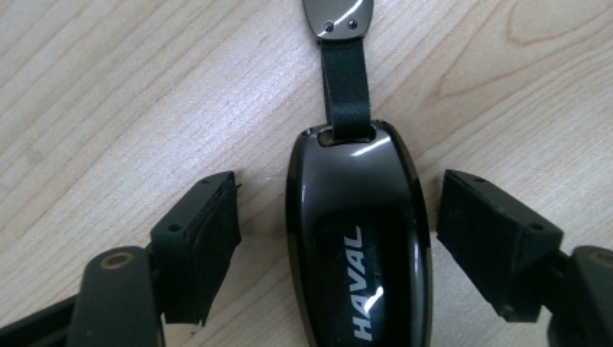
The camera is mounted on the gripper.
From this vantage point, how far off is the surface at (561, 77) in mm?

98

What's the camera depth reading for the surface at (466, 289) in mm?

107

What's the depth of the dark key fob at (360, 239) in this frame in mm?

86

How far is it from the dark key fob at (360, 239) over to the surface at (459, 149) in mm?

46

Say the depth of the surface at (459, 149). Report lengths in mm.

102

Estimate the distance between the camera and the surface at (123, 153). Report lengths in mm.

104

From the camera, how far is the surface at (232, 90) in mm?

101

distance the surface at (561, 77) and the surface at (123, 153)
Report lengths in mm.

144

